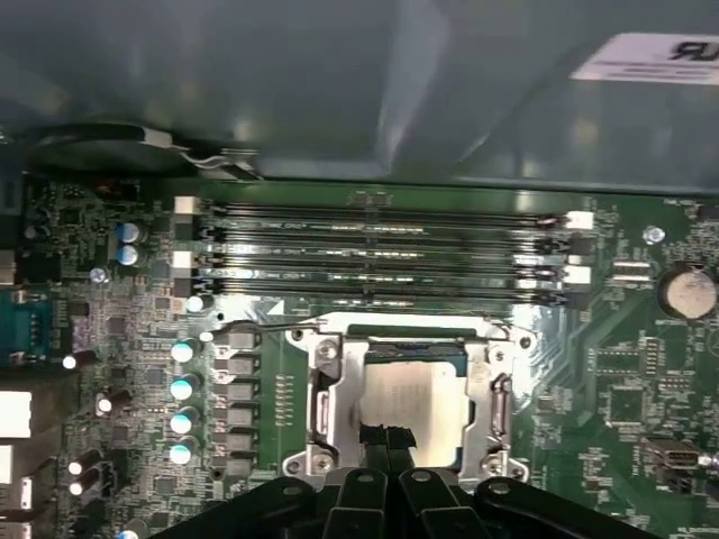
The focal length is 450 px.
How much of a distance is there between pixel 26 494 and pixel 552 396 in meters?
0.214

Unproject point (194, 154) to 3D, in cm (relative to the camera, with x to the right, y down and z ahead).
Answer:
(-5.8, -4.3, 15.8)

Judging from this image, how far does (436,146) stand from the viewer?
0.134 m

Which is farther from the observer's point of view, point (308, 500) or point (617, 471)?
point (617, 471)

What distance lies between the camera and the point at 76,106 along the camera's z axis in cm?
11.5

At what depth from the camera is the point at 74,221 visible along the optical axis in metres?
0.183

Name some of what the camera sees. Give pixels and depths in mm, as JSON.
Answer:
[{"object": "cpu", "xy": [424, 394], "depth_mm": 179}]

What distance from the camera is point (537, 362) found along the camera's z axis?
0.613ft

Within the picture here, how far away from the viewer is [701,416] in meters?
0.189

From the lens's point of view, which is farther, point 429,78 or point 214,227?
point 214,227

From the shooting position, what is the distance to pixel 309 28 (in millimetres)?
75

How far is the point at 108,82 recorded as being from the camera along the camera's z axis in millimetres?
101

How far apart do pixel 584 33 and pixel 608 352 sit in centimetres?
15.7

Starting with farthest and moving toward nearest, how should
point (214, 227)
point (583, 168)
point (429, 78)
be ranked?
point (214, 227) → point (583, 168) → point (429, 78)

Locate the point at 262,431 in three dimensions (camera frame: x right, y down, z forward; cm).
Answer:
(-4.0, 6.6, 18.7)

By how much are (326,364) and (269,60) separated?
0.124m

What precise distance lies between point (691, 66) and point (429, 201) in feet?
0.363

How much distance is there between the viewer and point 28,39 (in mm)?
83
